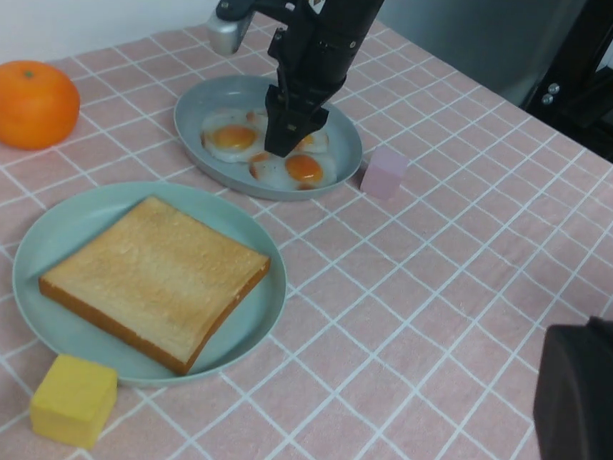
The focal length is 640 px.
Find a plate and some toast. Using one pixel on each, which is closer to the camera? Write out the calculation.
Plate: pixel (82, 215), depth ≈ 52.5 cm
Toast: pixel (155, 282), depth ≈ 46.8 cm
Comparison: 46.8 < 52.5
Answer: toast
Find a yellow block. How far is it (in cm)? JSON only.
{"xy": [72, 401], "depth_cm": 37.5}
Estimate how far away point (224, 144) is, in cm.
63.3
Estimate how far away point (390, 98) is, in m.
0.835
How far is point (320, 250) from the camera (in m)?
0.595
